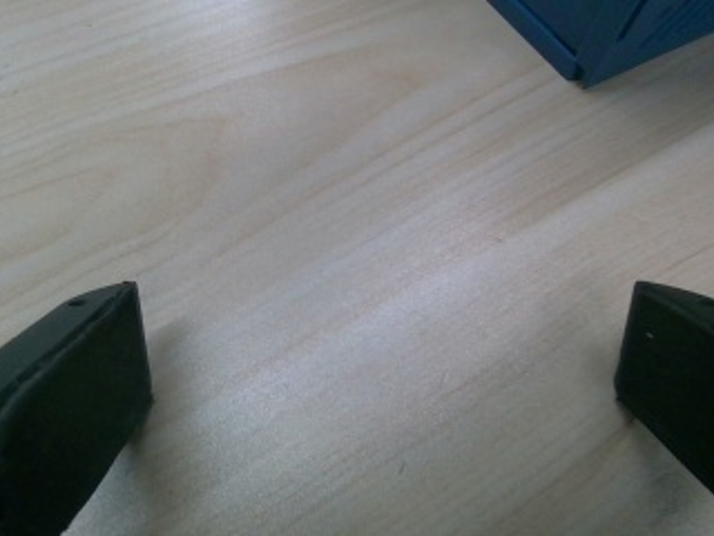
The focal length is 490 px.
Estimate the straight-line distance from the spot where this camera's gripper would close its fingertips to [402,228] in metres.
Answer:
0.018

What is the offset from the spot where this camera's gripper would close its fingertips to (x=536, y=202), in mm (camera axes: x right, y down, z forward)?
(40, -24, 8)

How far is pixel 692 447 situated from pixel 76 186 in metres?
0.135

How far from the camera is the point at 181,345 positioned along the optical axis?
10.2 centimetres

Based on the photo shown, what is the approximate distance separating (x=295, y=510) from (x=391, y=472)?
0.063 ft

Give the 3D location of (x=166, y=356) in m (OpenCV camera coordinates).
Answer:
(-0.040, 0.019, 0.100)

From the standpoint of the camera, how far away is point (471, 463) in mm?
95

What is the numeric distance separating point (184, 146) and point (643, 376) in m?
0.113

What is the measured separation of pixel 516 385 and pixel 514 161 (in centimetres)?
5.7

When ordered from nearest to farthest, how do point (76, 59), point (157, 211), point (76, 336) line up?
point (76, 336), point (157, 211), point (76, 59)

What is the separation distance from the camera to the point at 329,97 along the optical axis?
0.437 ft

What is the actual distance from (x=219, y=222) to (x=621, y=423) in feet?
0.319

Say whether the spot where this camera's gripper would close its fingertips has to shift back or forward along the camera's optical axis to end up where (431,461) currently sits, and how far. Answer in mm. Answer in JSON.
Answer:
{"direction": "back", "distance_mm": 19}

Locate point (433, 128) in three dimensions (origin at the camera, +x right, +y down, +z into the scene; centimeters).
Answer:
(2.0, -3.7, 13.0)

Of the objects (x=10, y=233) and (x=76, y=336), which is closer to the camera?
(x=76, y=336)

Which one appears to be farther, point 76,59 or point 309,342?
point 76,59

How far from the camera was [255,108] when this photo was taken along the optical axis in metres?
0.130

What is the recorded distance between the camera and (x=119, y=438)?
0.074 meters

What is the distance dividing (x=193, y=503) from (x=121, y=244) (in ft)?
0.196

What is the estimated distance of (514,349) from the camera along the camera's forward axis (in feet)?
0.345

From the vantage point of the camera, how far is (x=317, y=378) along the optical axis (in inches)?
3.94

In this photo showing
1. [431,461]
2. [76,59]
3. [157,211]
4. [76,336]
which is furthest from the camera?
[76,59]

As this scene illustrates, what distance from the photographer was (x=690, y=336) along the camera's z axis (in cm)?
7.1

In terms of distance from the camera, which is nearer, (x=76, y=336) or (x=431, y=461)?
(x=76, y=336)

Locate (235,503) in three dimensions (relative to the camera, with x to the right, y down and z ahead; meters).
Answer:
(-0.023, 0.044, 0.089)

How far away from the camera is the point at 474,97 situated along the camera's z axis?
0.135m

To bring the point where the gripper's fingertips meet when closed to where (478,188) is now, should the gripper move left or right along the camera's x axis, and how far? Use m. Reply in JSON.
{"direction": "right", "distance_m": 0.026}
